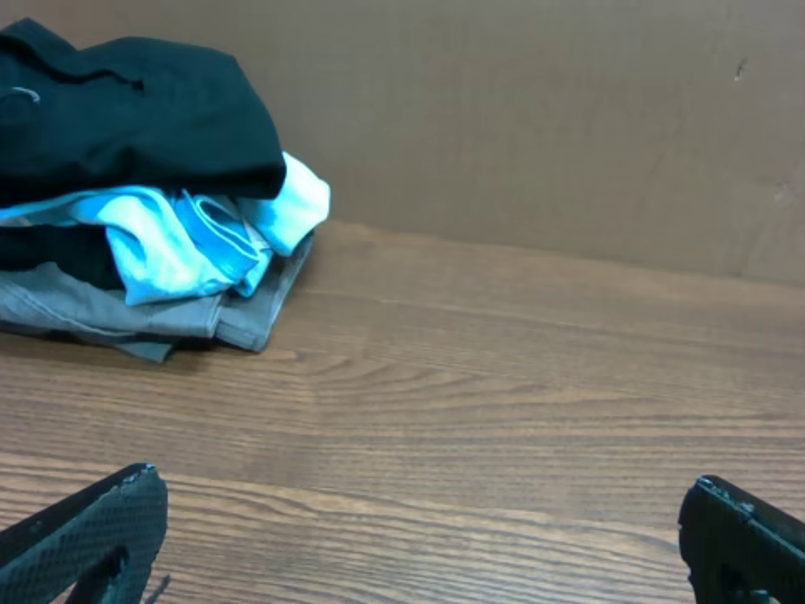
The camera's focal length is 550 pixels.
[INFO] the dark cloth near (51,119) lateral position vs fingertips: left by 220 millimetres
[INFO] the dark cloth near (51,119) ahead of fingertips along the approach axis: 259 millimetres
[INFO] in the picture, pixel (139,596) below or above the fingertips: below
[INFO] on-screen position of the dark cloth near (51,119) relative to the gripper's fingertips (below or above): above
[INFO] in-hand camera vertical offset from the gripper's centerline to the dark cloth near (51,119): up by 30 millimetres
